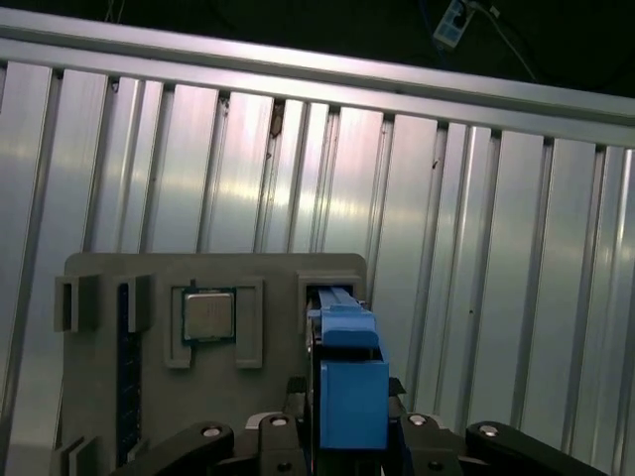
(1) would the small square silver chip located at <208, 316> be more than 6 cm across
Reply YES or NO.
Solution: NO.
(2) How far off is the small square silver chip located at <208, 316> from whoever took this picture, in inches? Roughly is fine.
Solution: 10 in.
